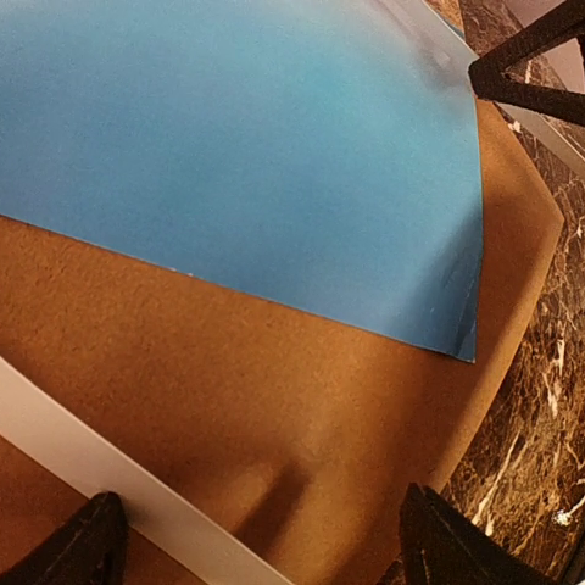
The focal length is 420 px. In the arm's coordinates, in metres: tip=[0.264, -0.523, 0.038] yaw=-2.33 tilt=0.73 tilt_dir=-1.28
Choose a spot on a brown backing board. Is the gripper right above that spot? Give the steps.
Brown backing board: at (293, 421)
Going straight down, the gripper lands at: (237, 497)
Error right in the picture ~ 0.018 m
Error up in the picture ~ 0.021 m
Picture right, in the arm's axes = (cos(yaw), sin(yaw)) = (cos(-2.33), sin(-2.33)) = (-0.688, -0.725)
Picture up, in the arm's axes = (-sin(yaw), cos(yaw)) = (0.725, -0.688)
Move = error right * picture right + error up * picture up = 0.018 * (-0.688, -0.725) + 0.021 * (0.725, -0.688) = (0.003, -0.027) m
Goal = tip + move = (0.264, -0.523) + (0.003, -0.027) = (0.267, -0.550) m
Distance to move = sqrt(0.003**2 + (-0.027)**2) = 0.027 m
Lined up (within 0.02 m)? 0.027 >= 0.02, so no
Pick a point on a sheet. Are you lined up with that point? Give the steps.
Sheet: at (268, 149)
Going straight down, the gripper lands at: (237, 497)
Error right in the picture ~ 0.011 m
Error up in the picture ~ 0.107 m
Picture right, in the arm's axes = (cos(yaw), sin(yaw)) = (cos(-2.33), sin(-2.33)) = (-0.688, -0.725)
Picture up, in the arm's axes = (-sin(yaw), cos(yaw)) = (0.725, -0.688)
Move = error right * picture right + error up * picture up = 0.011 * (-0.688, -0.725) + 0.107 * (0.725, -0.688) = (0.070, -0.082) m
Goal = tip + move = (0.264, -0.523) + (0.070, -0.082) = (0.334, -0.605) m
Distance to move = sqrt(0.070**2 + (-0.082)**2) = 0.108 m
Lined up (within 0.02 m)? 0.108 >= 0.02, so no
